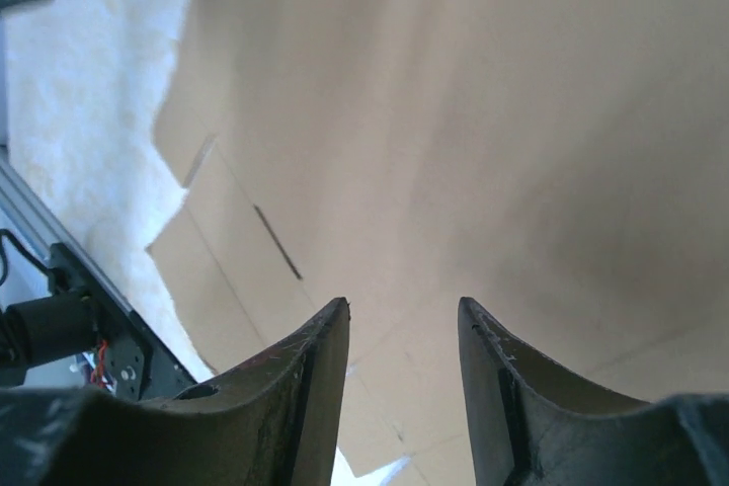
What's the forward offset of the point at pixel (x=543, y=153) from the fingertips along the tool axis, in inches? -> 2.6 inches
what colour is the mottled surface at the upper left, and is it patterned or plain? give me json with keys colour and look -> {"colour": "off-white", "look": "patterned"}
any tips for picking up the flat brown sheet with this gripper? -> pinch it by an edge
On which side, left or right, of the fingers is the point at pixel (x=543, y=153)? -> right
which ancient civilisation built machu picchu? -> the inca
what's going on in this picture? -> two dark gripper fingers are held over a big sheet of flattened brown cardboard, with a mottled pale surface and some black hardware off to the left.
